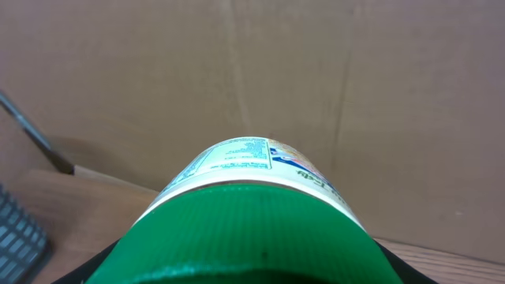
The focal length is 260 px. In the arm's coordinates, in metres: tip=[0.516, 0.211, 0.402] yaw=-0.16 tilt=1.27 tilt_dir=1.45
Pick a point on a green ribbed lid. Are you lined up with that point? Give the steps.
Green ribbed lid: at (246, 233)
Where the gripper would land if lowered vertically: (249, 234)
Error right in the picture ≈ 0.004 m
Error up in the picture ≈ -0.018 m
Picture right, in the arm's axes = (cos(yaw), sin(yaw)) = (cos(-0.16), sin(-0.16)) = (0.987, -0.159)
Picture up, in the arm's axes = (-sin(yaw), cos(yaw)) = (0.159, 0.987)
Move = error right × picture right + error up × picture up = 0.004 × (0.987, -0.159) + (-0.018) × (0.159, 0.987) = (0.001, -0.018) m
Target = tip + move = (0.516, 0.211) + (0.001, -0.018) = (0.517, 0.193) m
Length of the move = √(0.001² + (-0.018)²) = 0.018 m
Lined up (within 0.02 m)? 0.018 < 0.02, so yes
